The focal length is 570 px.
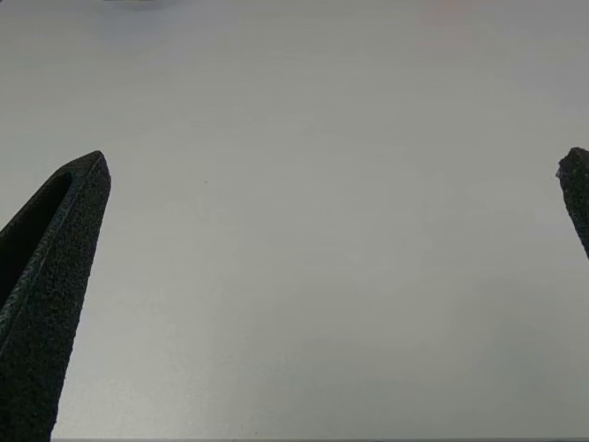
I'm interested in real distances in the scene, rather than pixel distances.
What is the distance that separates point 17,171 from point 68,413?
0.17 meters

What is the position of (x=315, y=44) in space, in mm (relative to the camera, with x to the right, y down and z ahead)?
(17, -138, 438)

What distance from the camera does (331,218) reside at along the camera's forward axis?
30.2 centimetres

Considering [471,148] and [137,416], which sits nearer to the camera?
[137,416]

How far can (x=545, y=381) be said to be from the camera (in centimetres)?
23.4

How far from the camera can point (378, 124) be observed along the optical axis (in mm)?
361

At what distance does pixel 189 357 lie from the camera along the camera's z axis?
246mm

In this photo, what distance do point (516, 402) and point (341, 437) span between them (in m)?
0.07

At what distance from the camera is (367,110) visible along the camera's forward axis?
37.1 cm

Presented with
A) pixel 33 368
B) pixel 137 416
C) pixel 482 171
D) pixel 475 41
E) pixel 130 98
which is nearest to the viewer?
pixel 33 368

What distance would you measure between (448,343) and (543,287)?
57 mm

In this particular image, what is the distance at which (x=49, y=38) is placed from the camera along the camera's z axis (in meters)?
0.46

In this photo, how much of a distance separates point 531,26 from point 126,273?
0.37 metres

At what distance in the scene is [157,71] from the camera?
413mm

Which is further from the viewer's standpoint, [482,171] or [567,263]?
[482,171]

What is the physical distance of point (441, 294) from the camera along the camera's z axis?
0.27 meters

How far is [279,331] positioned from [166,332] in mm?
50

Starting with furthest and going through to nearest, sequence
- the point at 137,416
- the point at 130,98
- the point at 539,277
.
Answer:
1. the point at 130,98
2. the point at 539,277
3. the point at 137,416

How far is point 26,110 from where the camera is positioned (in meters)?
0.38

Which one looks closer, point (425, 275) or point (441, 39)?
point (425, 275)

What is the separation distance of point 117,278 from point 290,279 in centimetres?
8.3

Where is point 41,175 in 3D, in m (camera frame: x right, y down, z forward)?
(-0.148, -0.027, 0.332)

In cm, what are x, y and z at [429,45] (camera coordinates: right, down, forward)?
(10.5, -13.6, 43.4)
